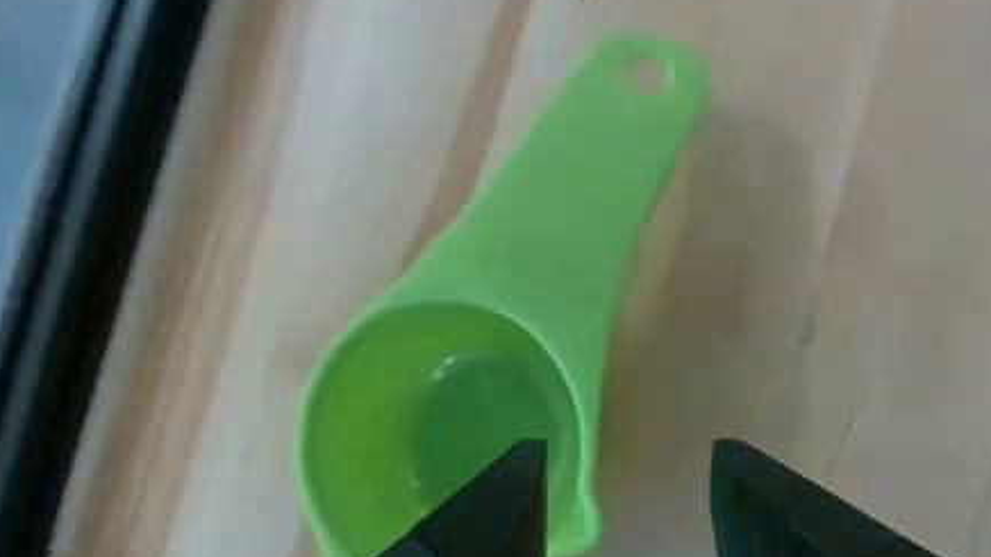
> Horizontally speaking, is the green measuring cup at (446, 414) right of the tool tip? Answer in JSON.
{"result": false}
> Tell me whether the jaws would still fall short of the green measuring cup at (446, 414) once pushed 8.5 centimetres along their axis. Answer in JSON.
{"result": false}
